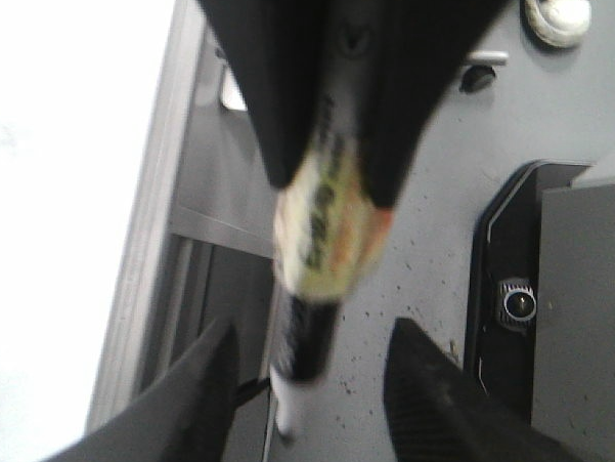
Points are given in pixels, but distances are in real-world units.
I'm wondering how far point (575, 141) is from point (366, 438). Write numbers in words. seventy-two centimetres
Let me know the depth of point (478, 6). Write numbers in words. seven centimetres
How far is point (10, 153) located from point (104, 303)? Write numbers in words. eight centimetres
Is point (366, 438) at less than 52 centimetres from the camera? no
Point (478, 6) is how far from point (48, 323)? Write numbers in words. twenty-three centimetres
